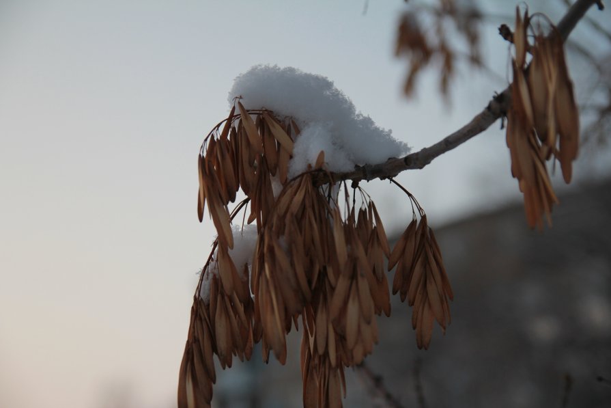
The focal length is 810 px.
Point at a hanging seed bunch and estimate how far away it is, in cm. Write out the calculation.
Location: (541, 117)
Opposite edges: (527, 10), (541, 225)
Apparent size = √((541 − 527)² + (225 − 10)²) = 215 px
Physical size ≈ 9.6 cm
Distance from the camera = focal length × physical size ÷ apparent size = 810 × 9.6 ÷ 215 = 36.2 cm
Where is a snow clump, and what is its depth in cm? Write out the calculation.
Location: (317, 118)
Opposite edges: (241, 74), (398, 156)
Apparent size = √((398 − 241)² + (156 − 74)²) = 177 px
Physical size ≈ 10.3 cm
Distance from the camera = focal length × physical size ÷ apparent size = 810 × 10.3 ÷ 177 = 47.1 cm
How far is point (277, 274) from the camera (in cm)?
39.2
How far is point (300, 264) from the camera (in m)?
0.397
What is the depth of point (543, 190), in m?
0.365
